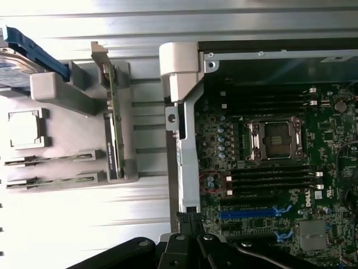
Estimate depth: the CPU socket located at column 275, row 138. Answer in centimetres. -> 36.2 cm.
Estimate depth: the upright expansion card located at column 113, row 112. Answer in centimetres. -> 29.5 cm.
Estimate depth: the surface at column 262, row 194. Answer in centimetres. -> 36.0 cm.
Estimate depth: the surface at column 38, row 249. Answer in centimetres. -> 36.7 cm.
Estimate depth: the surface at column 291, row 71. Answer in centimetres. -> 30.2 cm.
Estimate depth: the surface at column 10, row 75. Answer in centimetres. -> 28.6 cm.
